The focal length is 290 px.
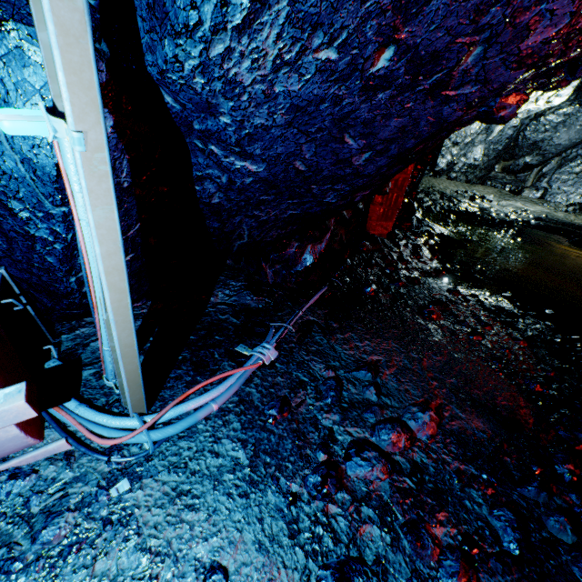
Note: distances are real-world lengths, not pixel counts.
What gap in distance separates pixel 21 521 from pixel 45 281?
1.50 metres

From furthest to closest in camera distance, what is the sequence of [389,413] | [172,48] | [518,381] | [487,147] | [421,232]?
1. [487,147]
2. [421,232]
3. [518,381]
4. [389,413]
5. [172,48]

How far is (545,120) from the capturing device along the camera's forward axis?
11461 mm

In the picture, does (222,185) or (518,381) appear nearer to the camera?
(222,185)

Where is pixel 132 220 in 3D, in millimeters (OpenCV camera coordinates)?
(-1211, -538, 2221)

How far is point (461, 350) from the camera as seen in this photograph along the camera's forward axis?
3.45 metres

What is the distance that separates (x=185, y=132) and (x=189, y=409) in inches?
77.1

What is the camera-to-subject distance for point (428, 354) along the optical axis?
3.31 m

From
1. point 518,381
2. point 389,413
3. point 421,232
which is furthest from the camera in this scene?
point 421,232

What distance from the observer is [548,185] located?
12258 millimetres

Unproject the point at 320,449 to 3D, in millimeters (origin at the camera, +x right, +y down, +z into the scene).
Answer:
(219, 1176, 2156)

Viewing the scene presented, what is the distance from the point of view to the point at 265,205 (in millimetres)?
2484

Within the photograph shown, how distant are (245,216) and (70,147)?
1579 mm

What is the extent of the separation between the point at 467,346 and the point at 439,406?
1.22m

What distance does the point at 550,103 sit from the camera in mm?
8547

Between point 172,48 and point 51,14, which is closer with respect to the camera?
point 51,14

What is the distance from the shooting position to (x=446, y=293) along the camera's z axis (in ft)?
15.4

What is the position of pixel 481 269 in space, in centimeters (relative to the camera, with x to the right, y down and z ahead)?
(385, -43, 589)

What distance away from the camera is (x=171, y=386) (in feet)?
8.09

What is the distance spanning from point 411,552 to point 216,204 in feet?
8.90

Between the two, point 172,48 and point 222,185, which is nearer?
point 172,48

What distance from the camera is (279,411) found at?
237cm

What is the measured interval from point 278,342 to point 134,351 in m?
1.58
